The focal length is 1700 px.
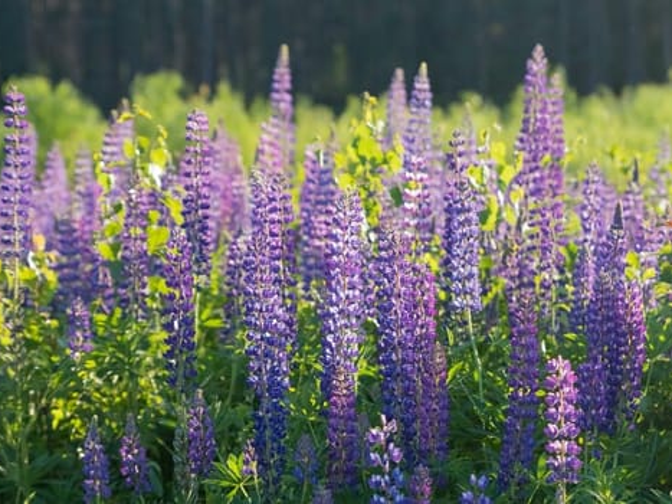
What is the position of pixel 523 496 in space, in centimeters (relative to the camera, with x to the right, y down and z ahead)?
(56, 73, 506)

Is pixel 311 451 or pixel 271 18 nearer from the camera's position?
pixel 311 451

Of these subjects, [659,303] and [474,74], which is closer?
[659,303]

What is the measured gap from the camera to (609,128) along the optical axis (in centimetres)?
1639

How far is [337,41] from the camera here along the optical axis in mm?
54338

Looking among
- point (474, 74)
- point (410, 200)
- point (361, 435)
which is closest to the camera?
point (361, 435)

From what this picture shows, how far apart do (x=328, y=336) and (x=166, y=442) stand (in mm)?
1535

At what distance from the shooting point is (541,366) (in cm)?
567

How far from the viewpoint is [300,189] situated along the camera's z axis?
26.7 ft

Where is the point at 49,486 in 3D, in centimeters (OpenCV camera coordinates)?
(-103, 84, 613)

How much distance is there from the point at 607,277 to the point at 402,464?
841 millimetres

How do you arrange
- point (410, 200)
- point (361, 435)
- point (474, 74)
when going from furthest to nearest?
point (474, 74), point (410, 200), point (361, 435)

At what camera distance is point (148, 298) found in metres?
6.06

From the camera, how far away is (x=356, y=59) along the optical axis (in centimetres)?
5360

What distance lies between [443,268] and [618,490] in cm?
163

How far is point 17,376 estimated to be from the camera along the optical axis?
6.05 m

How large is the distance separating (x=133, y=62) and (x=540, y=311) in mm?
44242

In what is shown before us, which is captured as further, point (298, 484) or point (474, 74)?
point (474, 74)

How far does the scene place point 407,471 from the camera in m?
5.08

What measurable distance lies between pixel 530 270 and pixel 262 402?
1422 millimetres

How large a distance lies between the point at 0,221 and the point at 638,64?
36042 millimetres

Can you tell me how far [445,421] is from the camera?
16.5ft

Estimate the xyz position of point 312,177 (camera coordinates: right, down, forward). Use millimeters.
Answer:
(-95, -306, 7022)
